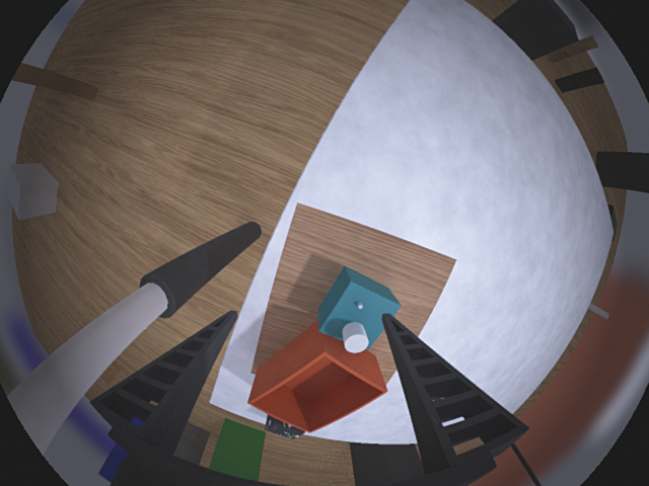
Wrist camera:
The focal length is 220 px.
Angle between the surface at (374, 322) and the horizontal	0 deg
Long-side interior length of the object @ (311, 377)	0.17m
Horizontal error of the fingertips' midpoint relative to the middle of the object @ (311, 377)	0.24m
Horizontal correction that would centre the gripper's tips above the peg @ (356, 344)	0.13m
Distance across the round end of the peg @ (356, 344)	0.03m
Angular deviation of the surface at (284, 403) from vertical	0 deg
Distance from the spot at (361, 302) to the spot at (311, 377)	0.22m
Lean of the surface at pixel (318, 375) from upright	90 deg
